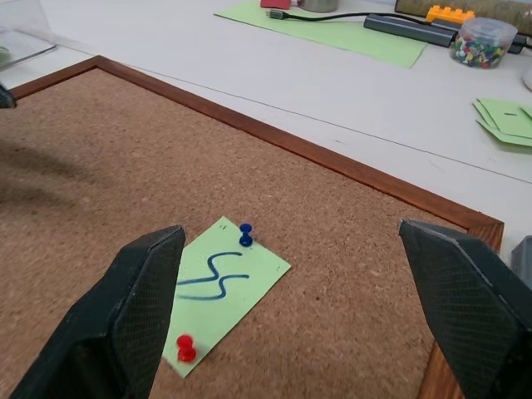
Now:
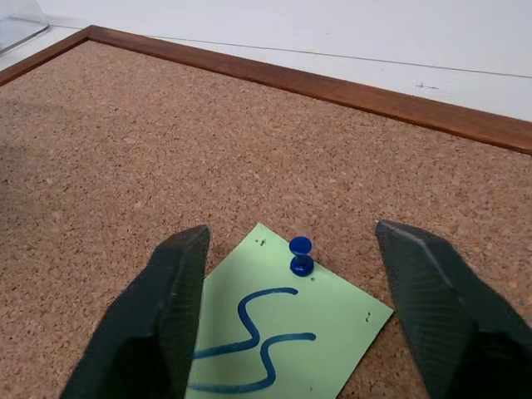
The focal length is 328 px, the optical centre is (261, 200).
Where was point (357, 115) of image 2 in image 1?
[290, 157]
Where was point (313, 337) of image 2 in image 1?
[248, 277]
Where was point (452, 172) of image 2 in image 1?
[338, 197]
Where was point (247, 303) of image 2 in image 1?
[213, 259]
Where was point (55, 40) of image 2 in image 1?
[66, 62]
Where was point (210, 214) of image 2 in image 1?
[193, 209]
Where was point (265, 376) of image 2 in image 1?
[220, 293]
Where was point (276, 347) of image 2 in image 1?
[227, 280]
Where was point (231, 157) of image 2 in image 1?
[207, 174]
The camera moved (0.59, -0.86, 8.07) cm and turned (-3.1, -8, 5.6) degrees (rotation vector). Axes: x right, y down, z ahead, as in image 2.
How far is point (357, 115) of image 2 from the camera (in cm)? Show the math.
Match in image 1: (290, 157)
Lens distortion: small
With the camera's turn undone = (290, 157) rotated by (3.1, 8, -5.6) degrees = (332, 133)
Shift in x = 332 − 357 = -25 px
Pixels from centre = 332 − 261 = 71 px
Depth = (focal length × move right − pixels from centre × move ahead) / shift = (328 × 0.59 − 71 × 8.07) / (-25) = (193.52 − 572.97) / (-25) = -379.45 / (-25) = 15.2 cm
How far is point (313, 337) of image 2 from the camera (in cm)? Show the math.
Match in image 1: (248, 277)
Lens distortion: small
With the camera's turn undone = (248, 277) rotated by (3.1, 8, -5.6) degrees = (300, 258)
Shift in y = 258 − 337 = -79 px
Pixels from centre = 258 − 200 = 58 px
Depth = (focal length × move down − pixels from centre × move ahead) / shift = (328 × (-0.86) − 58 × 8.07) / (-79) = (-282.08 − 468.06) / (-79) = -750.14 / (-79) = 9.5 cm
